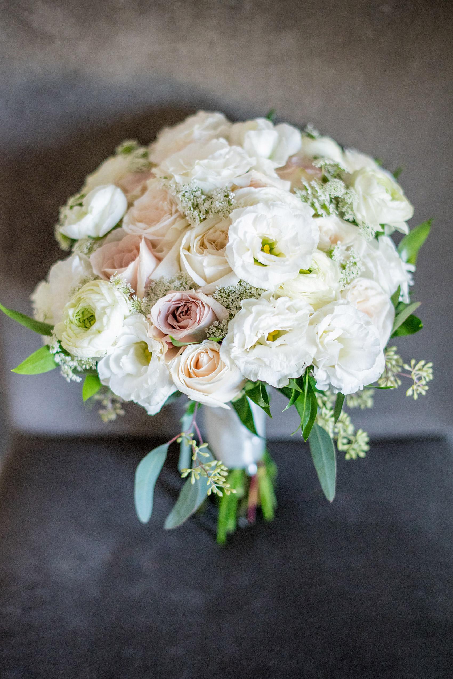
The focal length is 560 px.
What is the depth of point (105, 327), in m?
0.34
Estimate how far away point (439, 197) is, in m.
0.55
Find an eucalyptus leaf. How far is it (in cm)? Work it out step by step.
Position in the image: (323, 459)
Endpoints: (316, 424), (331, 500)
Apparent span = sqrt((331 - 316)^2 + (500 - 424)^2) = 77 px
Actual span ≈ 5.7 cm
Distance from the camera = focal length * actual span / apparent span = 560 * 5.7 / 77 = 41.5 cm
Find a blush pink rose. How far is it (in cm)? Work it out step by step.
Position in the image: (186, 316)
Endpoints: (151, 320), (226, 310)
Apparent span = sqrt((226 - 151)^2 + (320 - 310)^2) = 76 px
Actual span ≈ 4.7 cm
Distance from the camera = focal length * actual span / apparent span = 560 * 4.7 / 76 = 34.6 cm
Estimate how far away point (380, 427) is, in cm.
63.1
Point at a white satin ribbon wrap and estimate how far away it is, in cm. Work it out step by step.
Position in the image: (234, 436)
Endpoints: (203, 411), (262, 456)
Apparent span = sqrt((262 - 203)^2 + (456 - 411)^2) = 74 px
Actual span ≈ 6.7 cm
Distance from the camera = focal length * actual span / apparent span = 560 * 6.7 / 74 = 50.7 cm
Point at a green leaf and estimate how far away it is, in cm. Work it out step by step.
Position in the image: (148, 481)
Endpoints: (140, 519), (157, 446)
Apparent span = sqrt((157 - 140)^2 + (519 - 446)^2) = 75 px
Actual span ≈ 6.0 cm
Distance from the camera = focal length * actual span / apparent span = 560 * 6.0 / 75 = 44.8 cm
